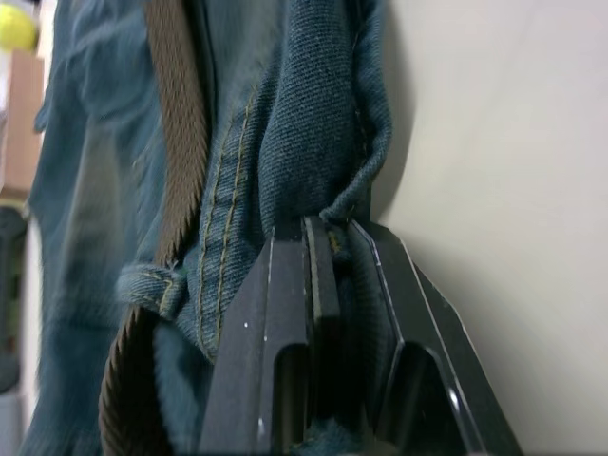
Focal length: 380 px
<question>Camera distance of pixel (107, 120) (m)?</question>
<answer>0.226 m</answer>
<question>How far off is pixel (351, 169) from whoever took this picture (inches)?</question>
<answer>3.8 in</answer>
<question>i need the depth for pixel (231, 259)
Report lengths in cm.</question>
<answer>9.6 cm</answer>
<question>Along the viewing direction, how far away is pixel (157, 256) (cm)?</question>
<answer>11.8 cm</answer>
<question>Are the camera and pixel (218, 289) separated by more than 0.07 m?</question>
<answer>yes</answer>
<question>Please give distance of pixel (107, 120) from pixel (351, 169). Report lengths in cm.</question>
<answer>19.3 cm</answer>
